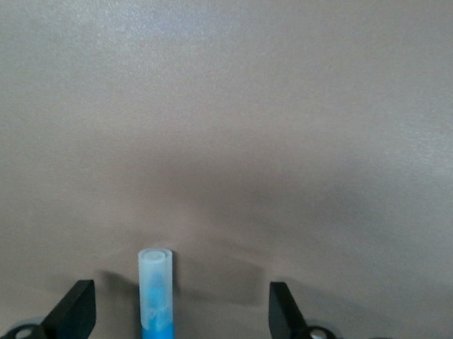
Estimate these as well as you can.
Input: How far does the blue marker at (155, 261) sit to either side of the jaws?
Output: Maybe 13 millimeters left.
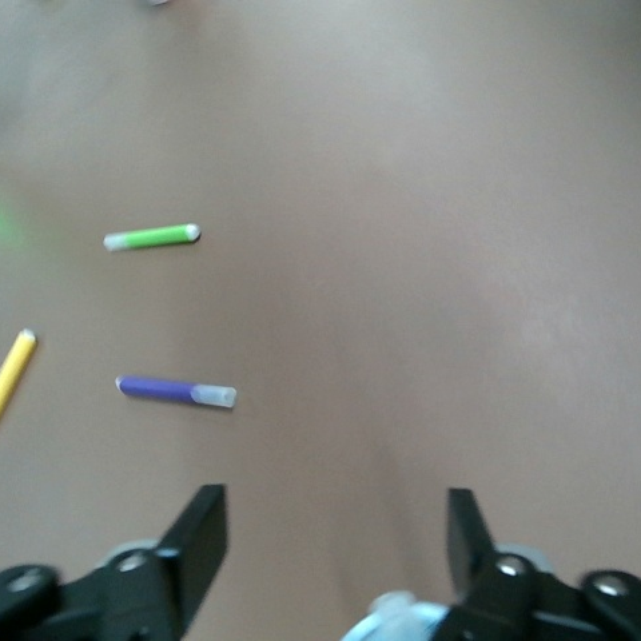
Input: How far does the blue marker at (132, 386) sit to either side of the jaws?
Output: Maybe 198 millimeters left.
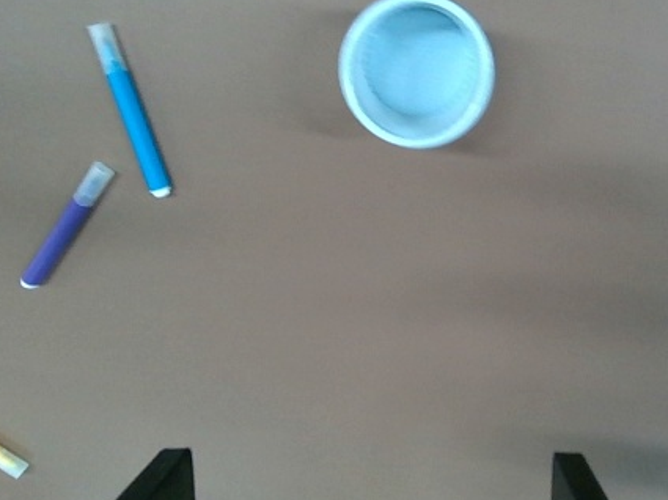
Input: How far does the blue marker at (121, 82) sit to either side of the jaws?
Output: Maybe 209 millimeters left.
